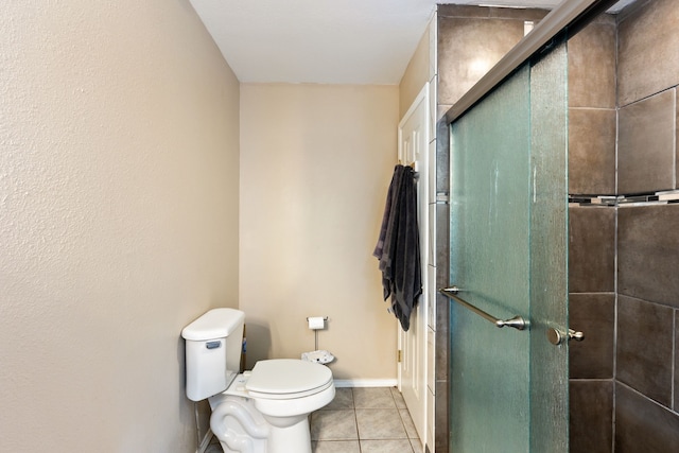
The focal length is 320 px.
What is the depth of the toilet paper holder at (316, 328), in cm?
243.0
